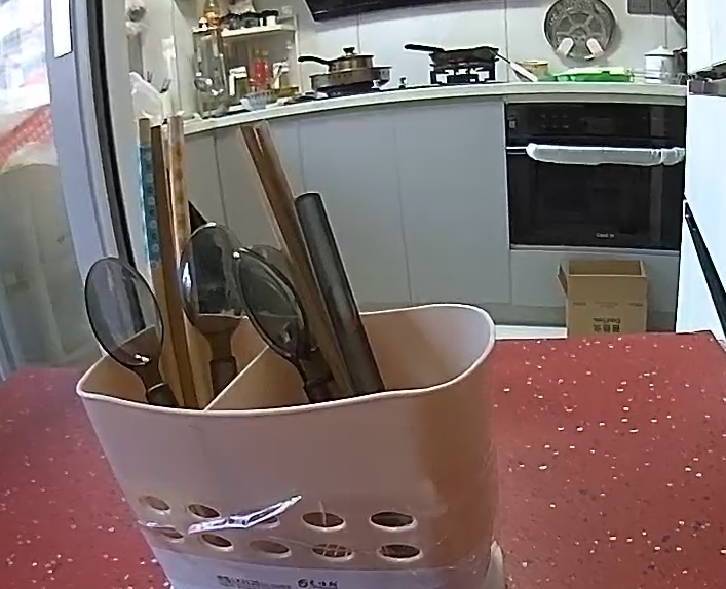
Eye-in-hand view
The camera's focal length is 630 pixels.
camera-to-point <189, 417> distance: 20.0 cm
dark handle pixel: <333, 278>
